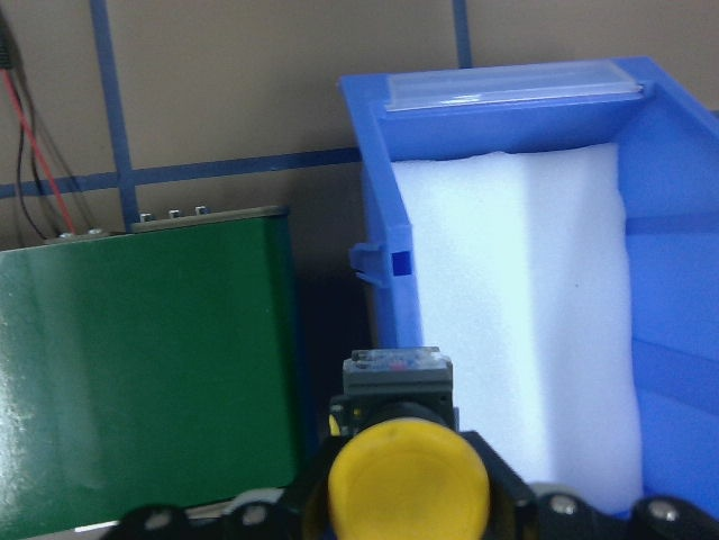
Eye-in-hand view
Measured in 3D, the distance from the spot at (618,455) to the spot at (603,81) is 25.0 cm.
Measured in 3D, the distance from the spot at (489,259) to the spot at (561,18) is 18.5 cm.
Measured in 3D, the distance from the spot at (172,441) to the spot at (576,509) is 22.9 cm.
From the lens, the spot at (618,455) is about 36.4 cm away.
From where the picture was taken, the spot at (651,244) is about 33.7 cm away.
Seen from the camera, the spot at (489,259) lies at a depth of 34.4 cm.
Between the spot at (172,441) and the spot at (576,509), the nearer to the camera turns out to be the spot at (576,509).
The z-distance from the camera to the spot at (561,18) is 37.4 cm.
